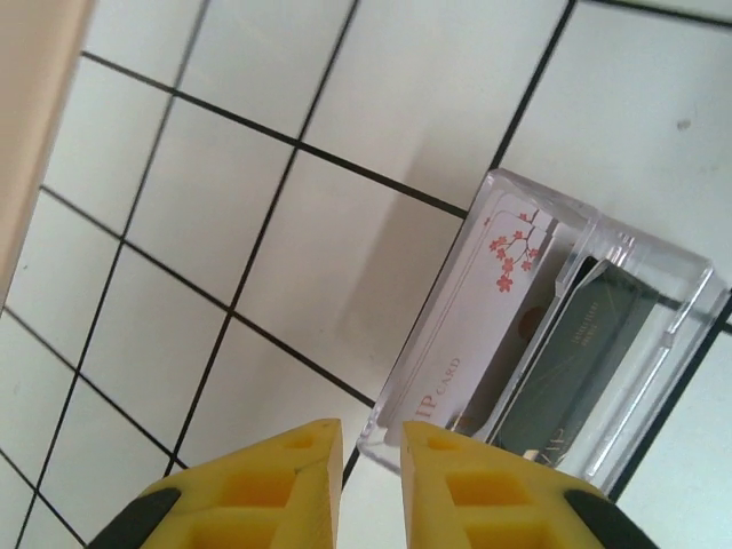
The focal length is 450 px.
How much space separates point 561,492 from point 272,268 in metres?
0.200

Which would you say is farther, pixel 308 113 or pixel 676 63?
pixel 308 113

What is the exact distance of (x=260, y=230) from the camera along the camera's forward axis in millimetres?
248

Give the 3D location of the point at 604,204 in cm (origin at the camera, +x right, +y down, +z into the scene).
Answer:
(9.6, -2.9, 17.9)

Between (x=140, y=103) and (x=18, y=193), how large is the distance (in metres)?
0.138

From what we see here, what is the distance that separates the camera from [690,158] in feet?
0.549

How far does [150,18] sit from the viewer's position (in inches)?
11.26

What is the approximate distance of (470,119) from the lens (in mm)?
202

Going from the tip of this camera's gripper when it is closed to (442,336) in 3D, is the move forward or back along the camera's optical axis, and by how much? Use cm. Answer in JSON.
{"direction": "forward", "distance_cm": 5.1}

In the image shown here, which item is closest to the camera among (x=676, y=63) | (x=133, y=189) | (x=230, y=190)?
(x=676, y=63)

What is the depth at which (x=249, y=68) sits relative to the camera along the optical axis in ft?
0.830

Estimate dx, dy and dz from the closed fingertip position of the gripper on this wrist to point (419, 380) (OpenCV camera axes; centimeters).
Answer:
(1.7, -0.1, 5.4)

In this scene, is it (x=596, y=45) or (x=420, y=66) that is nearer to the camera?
(x=596, y=45)

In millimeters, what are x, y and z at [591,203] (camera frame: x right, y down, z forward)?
(92, -30, 181)

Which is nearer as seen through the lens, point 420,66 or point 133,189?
point 420,66

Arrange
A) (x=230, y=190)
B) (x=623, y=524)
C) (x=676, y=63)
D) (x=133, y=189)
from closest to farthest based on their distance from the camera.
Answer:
(x=623, y=524) < (x=676, y=63) < (x=230, y=190) < (x=133, y=189)

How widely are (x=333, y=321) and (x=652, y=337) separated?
0.452ft

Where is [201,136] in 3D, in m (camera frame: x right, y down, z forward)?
(-0.096, -0.083, 0.266)

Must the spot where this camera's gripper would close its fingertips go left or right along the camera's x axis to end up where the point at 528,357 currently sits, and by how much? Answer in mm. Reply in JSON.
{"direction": "right", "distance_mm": 49}

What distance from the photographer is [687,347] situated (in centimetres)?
16.6

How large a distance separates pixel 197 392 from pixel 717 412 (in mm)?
249

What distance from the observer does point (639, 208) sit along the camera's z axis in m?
0.174

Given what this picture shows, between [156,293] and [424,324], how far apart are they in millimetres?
202

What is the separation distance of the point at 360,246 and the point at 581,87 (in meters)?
0.117

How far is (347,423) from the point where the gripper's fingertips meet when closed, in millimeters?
136

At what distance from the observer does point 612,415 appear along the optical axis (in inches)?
6.92

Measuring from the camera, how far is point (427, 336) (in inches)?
5.66
